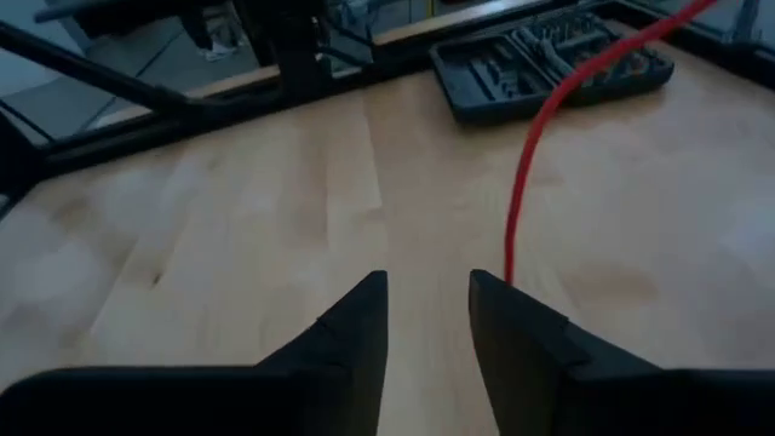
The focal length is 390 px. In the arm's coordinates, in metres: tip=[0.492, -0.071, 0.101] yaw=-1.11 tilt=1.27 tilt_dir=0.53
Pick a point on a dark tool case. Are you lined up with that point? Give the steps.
Dark tool case: at (501, 67)
Spot straight below the gripper: below the picture
Offset right in the picture ≈ 0.089 m
Offset up in the picture ≈ 0.329 m
Picture right, in the arm's axes = (cos(yaw), sin(yaw)) = (cos(-1.11), sin(-1.11)) = (0.445, -0.896)
Picture up, in the arm's axes = (-sin(yaw), cos(yaw)) = (0.896, 0.445)
Move = offset right · picture right + offset up · picture up = 0.089 · (0.445, -0.896) + 0.329 · (0.896, 0.445) = (0.334, 0.067) m
Goal = tip + move = (0.492, -0.071) + (0.334, 0.067) = (0.826, -0.004) m
Length of the move = √(0.334² + 0.067²) = 0.341 m
Lined up (within 0.02 m)? 0.341 ≥ 0.02, so no
